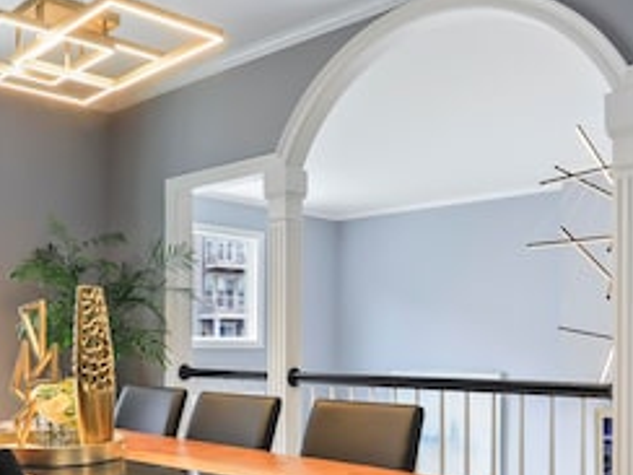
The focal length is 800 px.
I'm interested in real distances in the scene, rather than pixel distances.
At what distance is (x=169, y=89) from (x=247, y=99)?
67 centimetres

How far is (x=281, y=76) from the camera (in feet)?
14.2

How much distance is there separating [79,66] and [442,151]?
14.0 feet

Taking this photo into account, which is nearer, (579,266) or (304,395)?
(304,395)

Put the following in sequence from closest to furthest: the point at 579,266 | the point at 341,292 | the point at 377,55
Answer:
the point at 377,55, the point at 579,266, the point at 341,292

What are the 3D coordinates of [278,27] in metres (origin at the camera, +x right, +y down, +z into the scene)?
(-0.21, -1.02, 4.19)

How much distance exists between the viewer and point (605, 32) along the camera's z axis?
3.28 meters

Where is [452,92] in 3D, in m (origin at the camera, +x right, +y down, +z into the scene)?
(0.78, -0.83, 5.16)

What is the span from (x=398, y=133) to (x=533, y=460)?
11.4ft

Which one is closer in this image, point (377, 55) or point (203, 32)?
point (203, 32)

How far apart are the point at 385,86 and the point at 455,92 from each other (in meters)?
0.45

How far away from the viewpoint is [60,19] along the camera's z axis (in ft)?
7.91

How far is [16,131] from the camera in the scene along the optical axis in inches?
187

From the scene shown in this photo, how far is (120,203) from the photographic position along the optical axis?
16.8 ft

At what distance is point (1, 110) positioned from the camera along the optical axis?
185 inches

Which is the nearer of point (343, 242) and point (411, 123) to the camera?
point (411, 123)

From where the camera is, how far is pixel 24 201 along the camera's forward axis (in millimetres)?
4720

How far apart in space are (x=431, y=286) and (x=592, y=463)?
2376mm

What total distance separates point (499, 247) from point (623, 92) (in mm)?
5006

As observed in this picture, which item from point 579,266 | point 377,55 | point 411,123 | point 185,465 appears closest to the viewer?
point 185,465

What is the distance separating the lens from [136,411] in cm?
316

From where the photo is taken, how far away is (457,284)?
834 cm

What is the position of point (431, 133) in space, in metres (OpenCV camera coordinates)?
(0.78, -0.70, 6.03)
